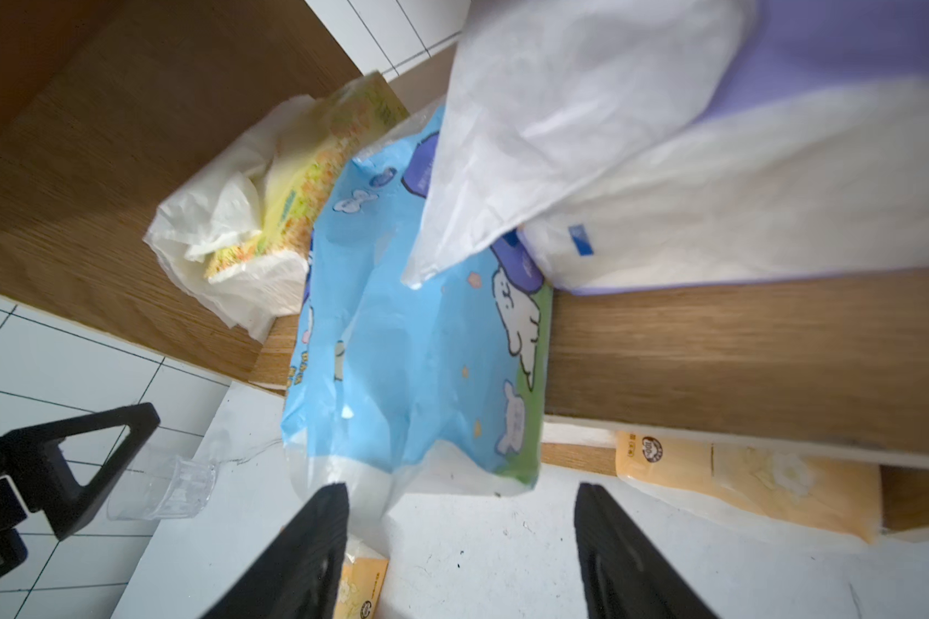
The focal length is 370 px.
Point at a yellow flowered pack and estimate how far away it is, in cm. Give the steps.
Location: (349, 120)
Edge pixels: (251, 262), (378, 74)
Apparent span = √((378 − 251)² + (262 − 74)²) = 227 px
True span ≈ 12.0 cm
Distance from the camera = focal length × true span ÷ apparent span = 370 × 12.0 ÷ 227 = 19.6 cm
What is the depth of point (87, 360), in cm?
51.2
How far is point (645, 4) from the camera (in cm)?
6.6
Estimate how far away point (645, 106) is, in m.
0.065
